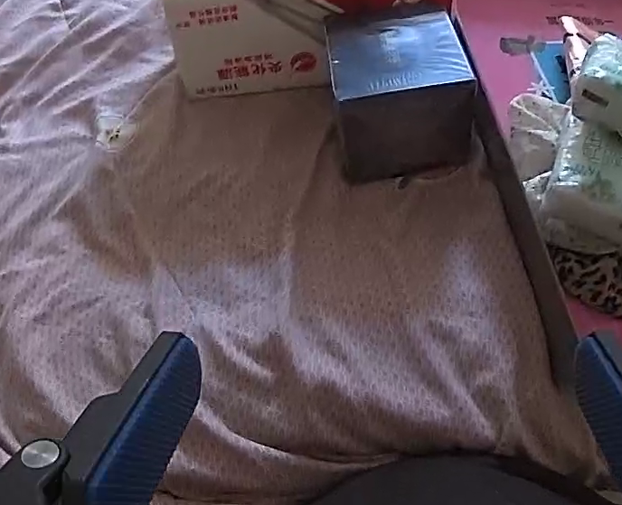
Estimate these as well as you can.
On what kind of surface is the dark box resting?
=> It is resting on a wrinkled, pinkish patterned fabric.
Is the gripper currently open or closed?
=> The gripper is open.
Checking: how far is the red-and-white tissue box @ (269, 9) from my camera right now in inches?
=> about 11.7 inches
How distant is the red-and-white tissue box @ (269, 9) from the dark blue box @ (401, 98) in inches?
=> about 3.9 inches
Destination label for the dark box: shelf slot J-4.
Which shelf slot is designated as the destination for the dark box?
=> Shelf slot J-4
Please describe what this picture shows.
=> The picture shows a gripper with blue-padded jaws above a wrinkled, pinkish fabric, with a dark box, a white box with red printing, and a pink surface holding several packets and a leopard-print item nearby.
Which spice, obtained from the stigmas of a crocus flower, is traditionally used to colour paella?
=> Saffron
